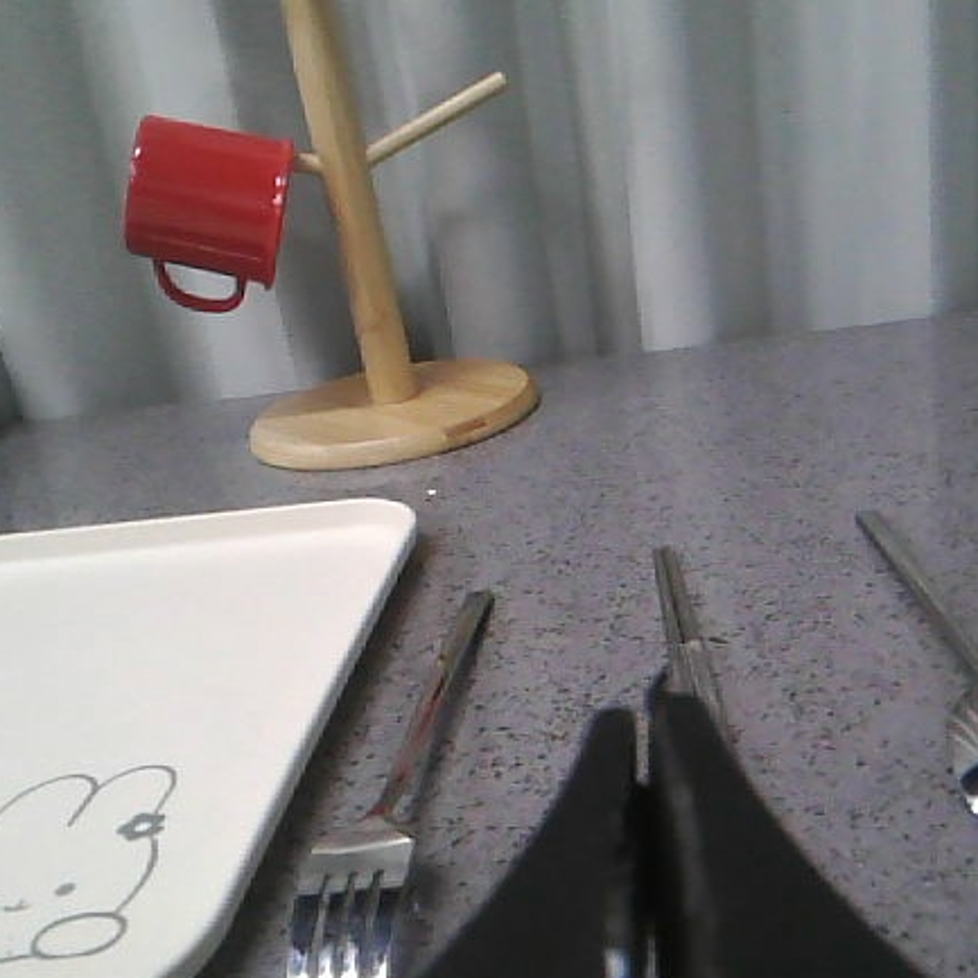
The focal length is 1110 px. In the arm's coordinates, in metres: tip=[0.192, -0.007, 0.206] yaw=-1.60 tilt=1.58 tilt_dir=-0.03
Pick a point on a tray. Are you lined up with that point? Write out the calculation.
Tray: at (127, 685)
Spot straight below the gripper: below the image
Offset right in the image ≈ -0.176 m
Offset up in the image ≈ 0.211 m
Image right, in the arm's axes = (cos(yaw), sin(yaw)) = (cos(-1.60), sin(-1.60)) = (-0.029, -1.000)
Image up, in the arm's axes = (-sin(yaw), cos(yaw)) = (1.000, -0.029)
Move = offset right × image right + offset up × image up = -0.176 × (-0.029, -1.000) + 0.211 × (1.000, -0.029) = (0.216, 0.170) m
Target = tip + move = (0.192, -0.007) + (0.216, 0.170) = (0.408, 0.163) m
Length of the move = √(0.216² + 0.170²) = 0.275 m
Lined up (within 0.02 m)? 0.275 ≥ 0.02, so no
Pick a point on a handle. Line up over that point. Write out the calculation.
Handle: at (439, 703)
Spot straight below the gripper: below the image
Offset right in the image ≈ -0.072 m
Offset up in the image ≈ 0.182 m
Image right, in the arm's axes = (cos(yaw), sin(yaw)) = (cos(-1.60), sin(-1.60)) = (-0.029, -1.000)
Image up, in the arm's axes = (-sin(yaw), cos(yaw)) = (1.000, -0.029)
Move = offset right × image right + offset up × image up = -0.072 × (-0.029, -1.000) + 0.182 × (1.000, -0.029) = (0.184, 0.067) m
Target = tip + move = (0.192, -0.007) + (0.184, 0.067) = (0.376, 0.060) m
Length of the move = √(0.184² + 0.067²) = 0.196 m
Already lined up (within 0.02 m)? 0.196 ≥ 0.02, so no
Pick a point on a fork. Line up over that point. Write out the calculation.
Fork: at (357, 868)
Spot straight below the gripper: below the image
Offset right in the image ≈ -0.075 m
Offset up in the image ≈ 0.103 m
Image right, in the arm's axes = (cos(yaw), sin(yaw)) = (cos(-1.60), sin(-1.60)) = (-0.029, -1.000)
Image up, in the arm's axes = (-sin(yaw), cos(yaw)) = (1.000, -0.029)
Move = offset right × image right + offset up × image up = -0.075 × (-0.029, -1.000) + 0.103 × (1.000, -0.029) = (0.105, 0.072) m
Target = tip + move = (0.192, -0.007) + (0.105, 0.072) = (0.297, 0.065) m
Length of the move = √(0.105² + 0.072²) = 0.127 m
Already lined up (within 0.02 m)? 0.127 ≥ 0.02, so no
